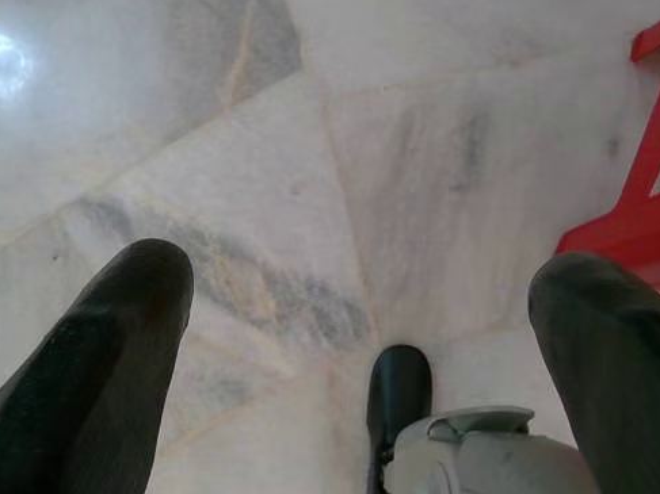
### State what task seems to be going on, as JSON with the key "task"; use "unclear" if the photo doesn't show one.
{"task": "unclear"}

### how much further is the spot at pixel (611, 69) than the spot at pixel (584, 306) from the cam
The gap is 0.585 metres.

### How far from the spot at pixel (252, 6) is the marble floor at (332, 108)?
Around 0.167 metres.

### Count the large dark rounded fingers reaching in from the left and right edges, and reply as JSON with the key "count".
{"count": 2}

### Does the marble floor at (332, 108) fall at a range of less than 0.32 metres from the camera?
no

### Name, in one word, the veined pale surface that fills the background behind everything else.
floor

